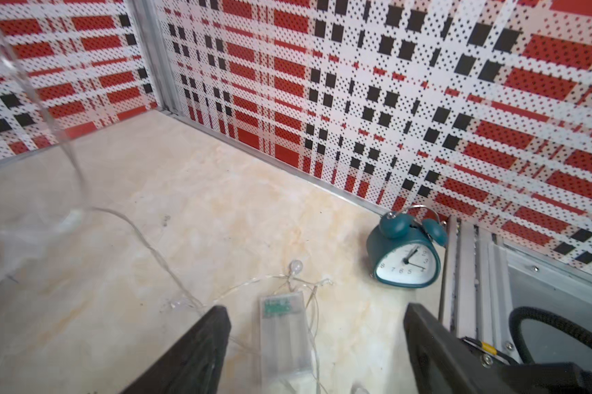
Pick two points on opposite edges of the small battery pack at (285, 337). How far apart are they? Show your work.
True size ≈ 5.4 cm
Edge pixels: (260, 341), (308, 335)
Apparent size = √((308 − 260)² + (341 − 335)²) = 48 px
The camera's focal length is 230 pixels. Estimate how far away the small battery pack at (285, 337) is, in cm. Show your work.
Distance = focal length × true size ÷ apparent size = 230 × 5.4 ÷ 48 = 25.9 cm
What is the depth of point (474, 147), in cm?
35.8
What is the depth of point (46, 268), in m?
0.28
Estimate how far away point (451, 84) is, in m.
0.33
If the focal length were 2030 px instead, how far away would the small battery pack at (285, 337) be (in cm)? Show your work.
Distance = focal length × true size ÷ apparent size = 2030 × 5.4 ÷ 48 = 228.4 cm
